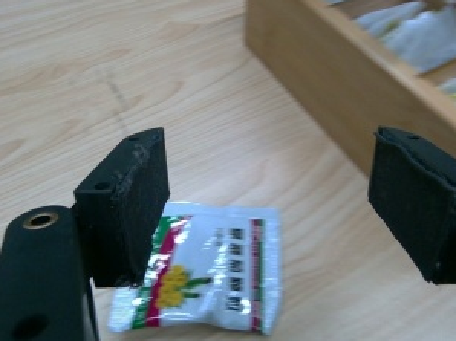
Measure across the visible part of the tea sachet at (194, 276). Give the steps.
Real size ≈ 6.4 cm
Edge pixels: (194, 323), (196, 204)
Size in the image = √((196 - 194)² + (323 - 204)²) = 119 px
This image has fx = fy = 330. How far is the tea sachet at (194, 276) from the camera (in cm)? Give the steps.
Depth = focal length × real size / size in the image = 330 × 6.4 / 119 = 17.7 cm
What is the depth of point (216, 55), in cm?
28.0
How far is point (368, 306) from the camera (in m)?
0.170
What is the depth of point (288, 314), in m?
0.167
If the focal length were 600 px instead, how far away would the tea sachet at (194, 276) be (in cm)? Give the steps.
Depth = focal length × real size / size in the image = 600 × 6.4 / 119 = 32.3 cm
